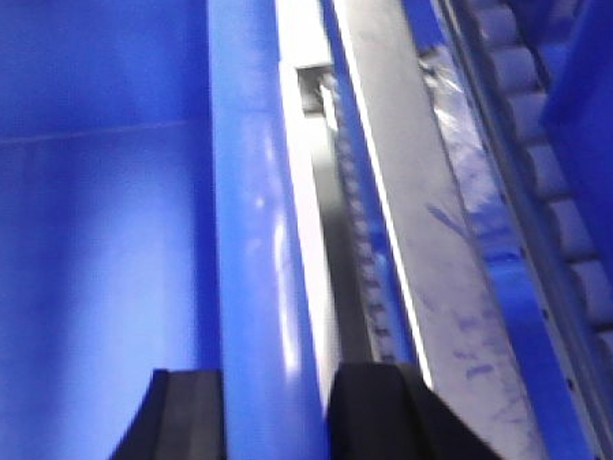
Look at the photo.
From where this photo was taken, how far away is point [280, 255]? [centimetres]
11.4 cm.
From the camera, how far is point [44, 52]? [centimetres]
27.0 cm.
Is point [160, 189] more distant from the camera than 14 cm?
Yep.
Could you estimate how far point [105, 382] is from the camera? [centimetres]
27.6 cm.
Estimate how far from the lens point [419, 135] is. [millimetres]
338 mm.
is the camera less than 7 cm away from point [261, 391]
Nope.
